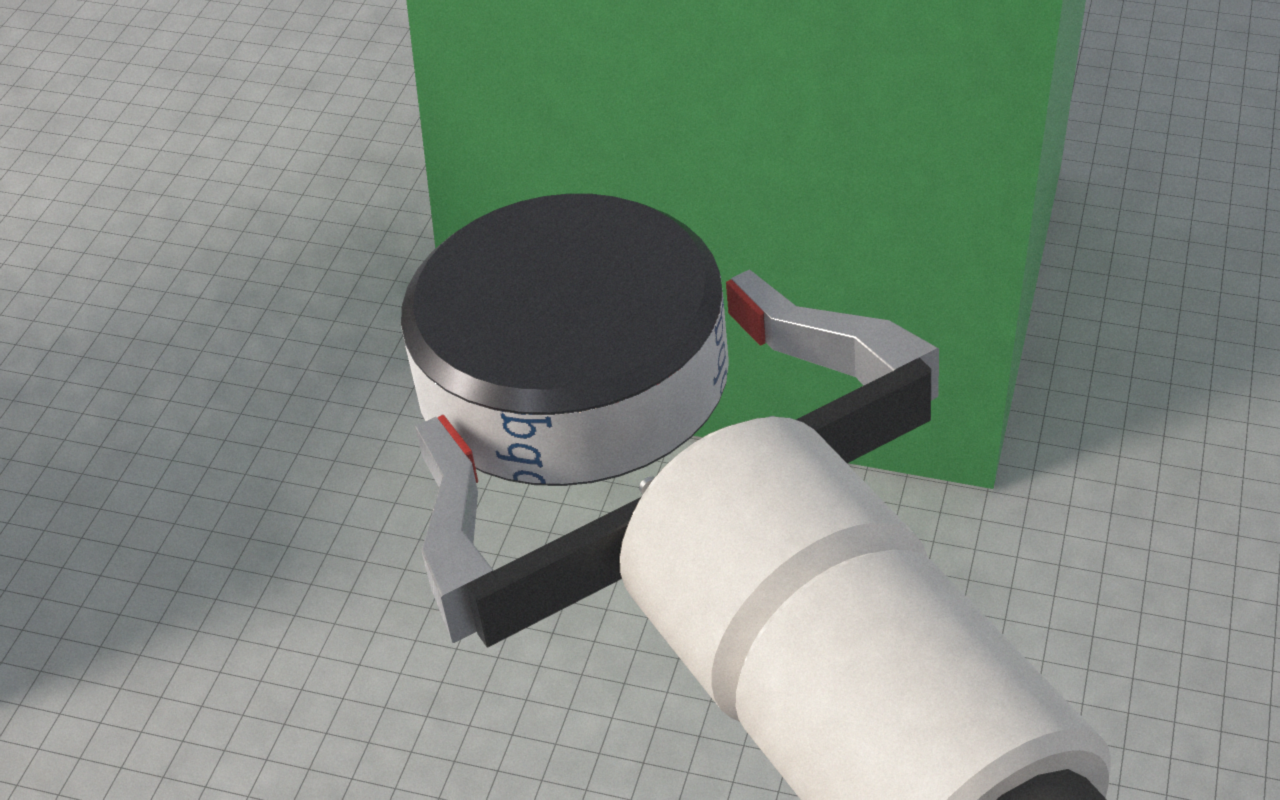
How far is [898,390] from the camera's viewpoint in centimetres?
50.4

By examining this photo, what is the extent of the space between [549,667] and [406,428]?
0.274 metres

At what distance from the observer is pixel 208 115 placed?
193.0cm

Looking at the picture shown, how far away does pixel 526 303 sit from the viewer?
1.726ft

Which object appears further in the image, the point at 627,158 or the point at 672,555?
the point at 627,158

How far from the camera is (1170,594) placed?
1.469m

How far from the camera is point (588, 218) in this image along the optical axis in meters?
0.548

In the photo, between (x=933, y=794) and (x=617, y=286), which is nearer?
(x=933, y=794)

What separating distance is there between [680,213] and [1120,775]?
491mm

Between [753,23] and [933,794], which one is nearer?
[933,794]

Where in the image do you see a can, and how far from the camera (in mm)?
(568,337), 515 mm

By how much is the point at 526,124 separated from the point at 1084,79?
73.1 cm

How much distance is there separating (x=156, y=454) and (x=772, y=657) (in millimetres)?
1232

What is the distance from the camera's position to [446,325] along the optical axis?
0.523m

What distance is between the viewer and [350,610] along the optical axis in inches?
58.07

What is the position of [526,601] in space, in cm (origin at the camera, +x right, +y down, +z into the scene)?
(-2.7, 4.7, 47.7)

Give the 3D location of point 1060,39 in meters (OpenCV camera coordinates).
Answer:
(0.274, -0.235, 1.318)

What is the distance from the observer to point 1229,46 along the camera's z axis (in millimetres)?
1978
